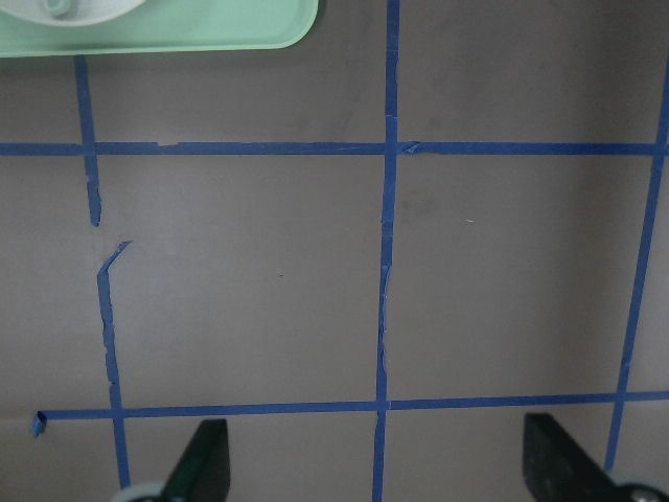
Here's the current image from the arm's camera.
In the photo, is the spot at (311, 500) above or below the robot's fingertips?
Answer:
below
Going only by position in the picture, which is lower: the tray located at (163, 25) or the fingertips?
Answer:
the fingertips
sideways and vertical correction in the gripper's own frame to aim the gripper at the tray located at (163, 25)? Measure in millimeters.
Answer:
left: 146 millimeters, then up: 208 millimeters
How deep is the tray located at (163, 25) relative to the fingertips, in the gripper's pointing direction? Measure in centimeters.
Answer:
approximately 22.9 centimeters
